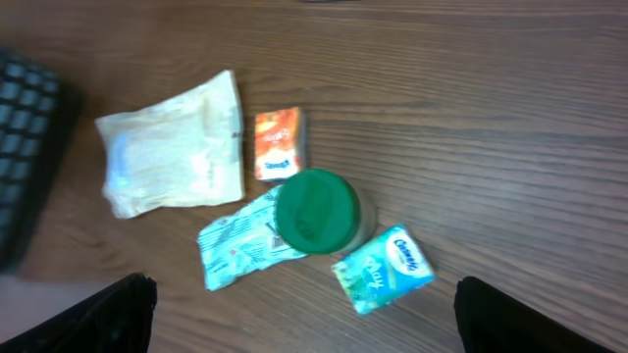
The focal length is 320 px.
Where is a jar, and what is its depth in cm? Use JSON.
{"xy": [324, 211], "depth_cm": 24.0}
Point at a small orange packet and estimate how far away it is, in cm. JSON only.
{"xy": [280, 126], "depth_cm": 33.7}
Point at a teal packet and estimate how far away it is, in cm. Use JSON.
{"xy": [385, 270], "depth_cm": 26.8}
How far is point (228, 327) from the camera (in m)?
0.35
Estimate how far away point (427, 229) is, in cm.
28.9
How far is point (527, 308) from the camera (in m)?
0.07
